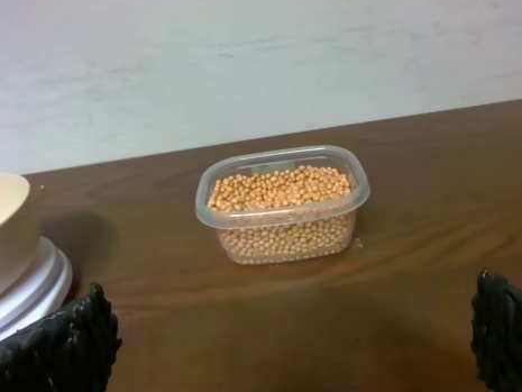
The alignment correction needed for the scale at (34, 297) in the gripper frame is 21.5 centimeters to the left and 14.2 centimeters down.
